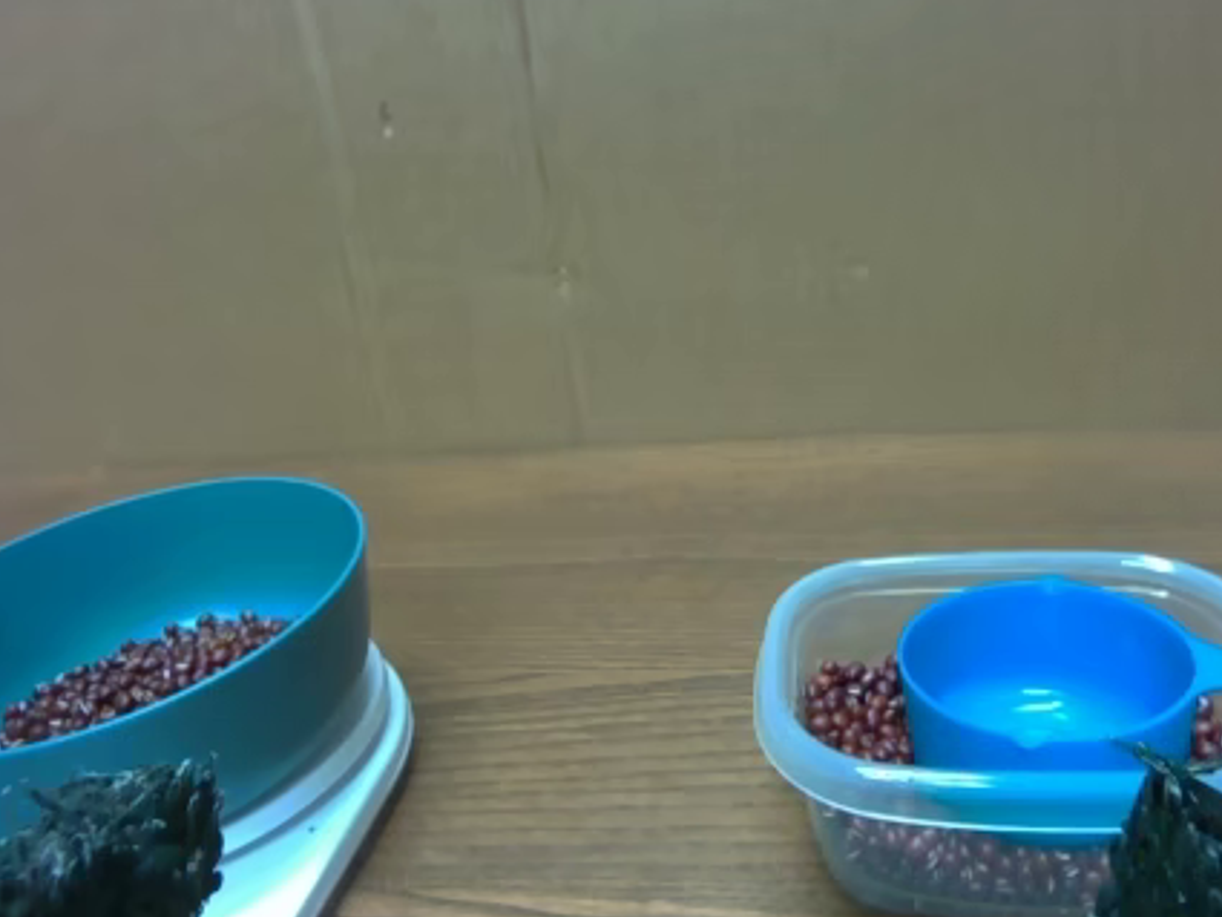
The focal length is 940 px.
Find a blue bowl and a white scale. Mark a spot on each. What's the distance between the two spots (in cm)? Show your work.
Blue bowl: pixel (240, 544), depth ≈ 39.2 cm
White scale: pixel (297, 835), depth ≈ 31.5 cm
Difference in the image plane ≈ 10.8 cm
Depth difference = 39.2 − 31.5 = 7.7 cm
Straight-line distance = √(difference in the image plane² + depth difference²) = √(10.8² + 7.7²) = 13.3 cm
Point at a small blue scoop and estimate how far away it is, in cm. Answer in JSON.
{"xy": [1059, 674], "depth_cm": 32.1}
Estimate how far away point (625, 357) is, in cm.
62.8
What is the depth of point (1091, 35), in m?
0.511
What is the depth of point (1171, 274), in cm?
55.5
